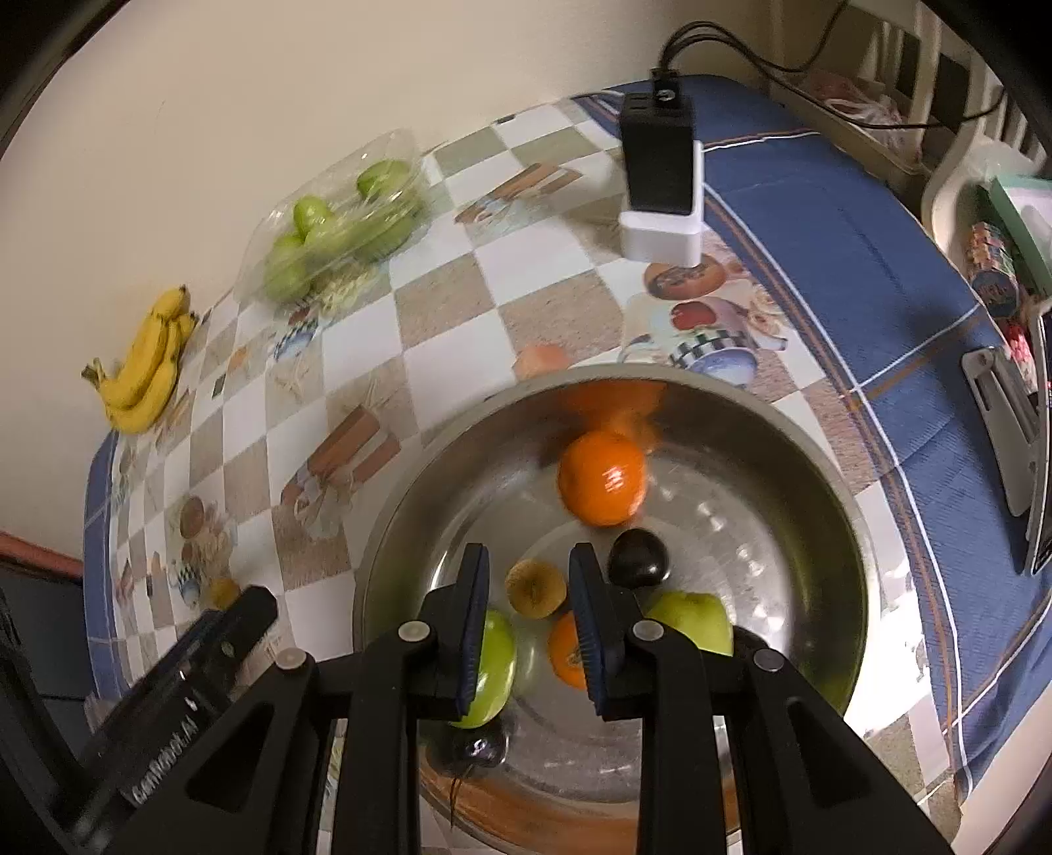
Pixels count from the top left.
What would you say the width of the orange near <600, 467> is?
3.7cm
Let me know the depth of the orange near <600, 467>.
15.7cm
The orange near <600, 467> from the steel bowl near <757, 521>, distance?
8.2cm
